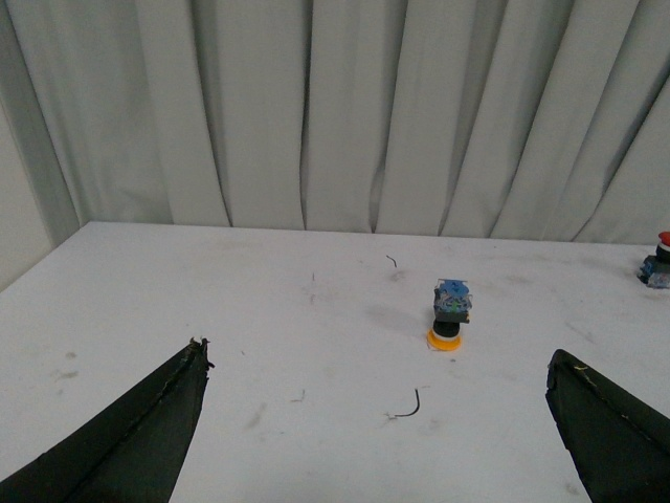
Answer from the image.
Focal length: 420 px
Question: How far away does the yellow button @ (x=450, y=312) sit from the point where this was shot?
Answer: About 0.44 m

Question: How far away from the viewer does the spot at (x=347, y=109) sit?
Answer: About 0.57 m

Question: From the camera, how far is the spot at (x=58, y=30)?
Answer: About 0.52 m

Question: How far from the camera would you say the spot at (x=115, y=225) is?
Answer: About 0.70 m

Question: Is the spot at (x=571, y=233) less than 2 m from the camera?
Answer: Yes

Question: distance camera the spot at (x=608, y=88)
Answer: About 0.54 m

